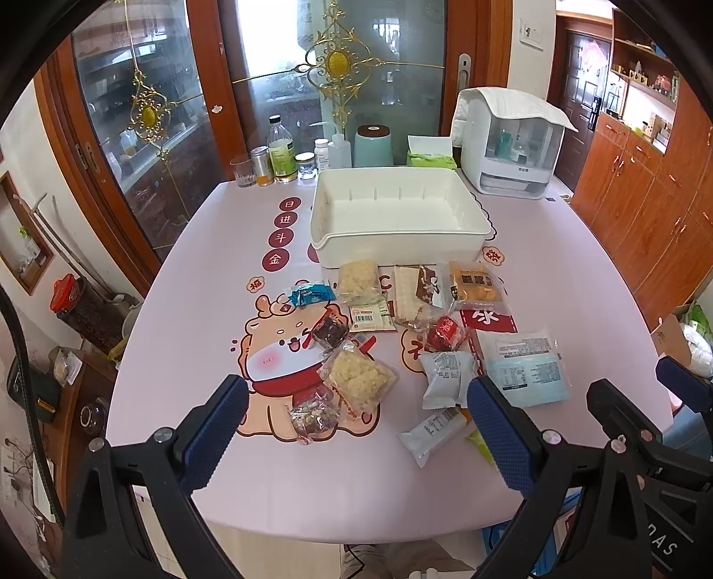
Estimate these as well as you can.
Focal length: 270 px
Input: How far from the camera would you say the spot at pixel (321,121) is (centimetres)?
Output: 66.5 cm.
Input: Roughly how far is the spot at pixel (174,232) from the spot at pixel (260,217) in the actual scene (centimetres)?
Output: 66.7 cm.
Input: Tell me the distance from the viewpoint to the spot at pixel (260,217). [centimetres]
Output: 61.3 cm.
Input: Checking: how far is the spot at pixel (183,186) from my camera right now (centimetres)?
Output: 81.1 cm.
